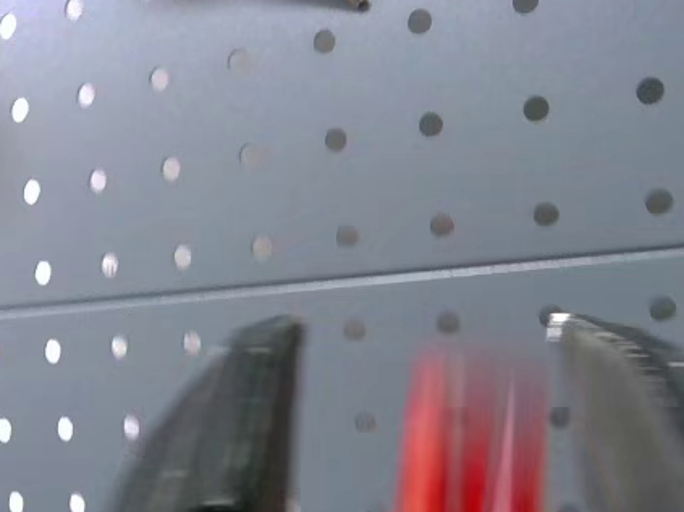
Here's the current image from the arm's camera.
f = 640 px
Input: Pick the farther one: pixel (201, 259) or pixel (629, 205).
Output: pixel (201, 259)
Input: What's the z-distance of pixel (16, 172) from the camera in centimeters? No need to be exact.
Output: 23 centimeters
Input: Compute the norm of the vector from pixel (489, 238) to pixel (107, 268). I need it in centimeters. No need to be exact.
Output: 13 centimeters
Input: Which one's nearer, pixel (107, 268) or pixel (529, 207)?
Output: pixel (529, 207)
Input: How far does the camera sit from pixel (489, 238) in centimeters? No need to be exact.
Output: 18 centimeters
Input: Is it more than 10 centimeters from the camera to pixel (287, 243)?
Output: yep
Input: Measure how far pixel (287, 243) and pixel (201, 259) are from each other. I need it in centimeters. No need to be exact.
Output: 3 centimeters
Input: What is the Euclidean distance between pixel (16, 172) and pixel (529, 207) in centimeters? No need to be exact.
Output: 18 centimeters
